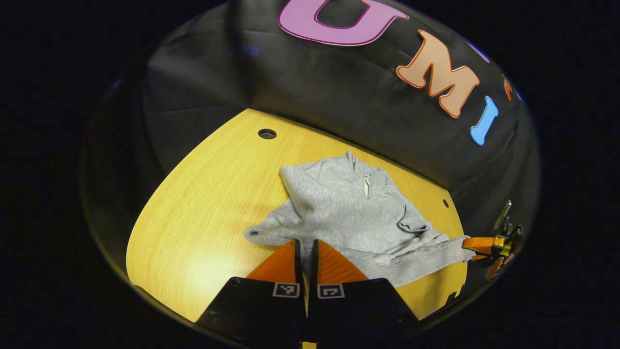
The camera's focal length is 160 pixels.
Input: What's the spatial distance between the spot at column 245, row 100 and the spot at column 241, row 86?
(A) 59 mm
(B) 34 mm
(C) 101 mm
(D) 172 mm
Output: (A) 59 mm
Input: the depth at the spot at column 233, row 246?
(A) 355 mm
(B) 205 mm
(C) 615 mm
(D) 118 mm
Output: (B) 205 mm
Input: Along the viewing direction, how far away is the spot at column 241, row 86?
(A) 327 mm
(B) 204 mm
Output: (A) 327 mm
Input: Which one is farther, camera-wise: the spot at column 187, row 216 or the spot at column 245, row 100?
(A) the spot at column 245, row 100
(B) the spot at column 187, row 216
Output: (A) the spot at column 245, row 100
Input: What's the camera's distance to the spot at column 372, row 266?
(A) 315 mm
(B) 204 mm
Output: (B) 204 mm
Input: depth check: the spot at column 353, row 90 vs the spot at column 410, row 259, which is farther
(A) the spot at column 353, row 90
(B) the spot at column 410, row 259
Output: (A) the spot at column 353, row 90
Input: Straight-line distance, the spot at column 233, row 246 to the spot at column 372, row 266?
(A) 231 mm
(B) 140 mm
(C) 85 mm
Output: (A) 231 mm
